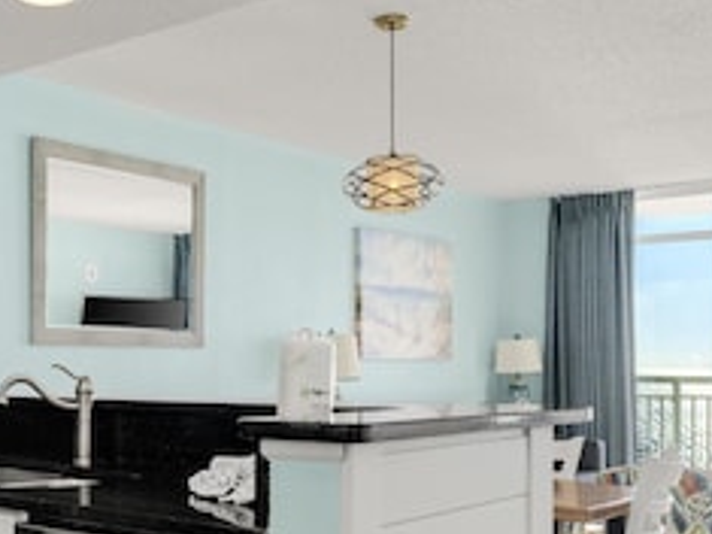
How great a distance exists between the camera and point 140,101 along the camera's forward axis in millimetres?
5240

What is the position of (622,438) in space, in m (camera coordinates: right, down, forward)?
(1.86, 1.25, 8.18)

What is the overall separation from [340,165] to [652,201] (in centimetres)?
274

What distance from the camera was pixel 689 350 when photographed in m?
8.27

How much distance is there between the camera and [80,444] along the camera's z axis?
2789 mm

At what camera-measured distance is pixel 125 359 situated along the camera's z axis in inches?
199

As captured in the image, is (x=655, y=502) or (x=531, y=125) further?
(x=531, y=125)

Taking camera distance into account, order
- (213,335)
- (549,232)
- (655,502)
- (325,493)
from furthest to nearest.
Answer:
(549,232), (213,335), (655,502), (325,493)

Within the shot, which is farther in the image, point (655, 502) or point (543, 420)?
point (655, 502)

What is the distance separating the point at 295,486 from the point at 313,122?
4183 millimetres

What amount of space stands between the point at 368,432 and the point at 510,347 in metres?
6.68

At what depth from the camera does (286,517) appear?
1772 millimetres

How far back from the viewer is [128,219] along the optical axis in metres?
5.20

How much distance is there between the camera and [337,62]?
4.70m

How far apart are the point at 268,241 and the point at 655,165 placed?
8.64 feet

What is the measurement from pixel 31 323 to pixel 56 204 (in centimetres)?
58

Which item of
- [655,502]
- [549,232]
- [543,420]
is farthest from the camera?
[549,232]

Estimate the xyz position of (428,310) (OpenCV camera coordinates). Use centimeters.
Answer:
(48, 32, 781)

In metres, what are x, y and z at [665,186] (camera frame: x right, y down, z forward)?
(2.09, -0.52, 8.31)

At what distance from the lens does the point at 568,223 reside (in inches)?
341

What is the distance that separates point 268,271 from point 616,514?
9.55ft

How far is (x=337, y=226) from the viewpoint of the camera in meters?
6.86

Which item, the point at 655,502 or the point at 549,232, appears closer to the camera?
the point at 655,502
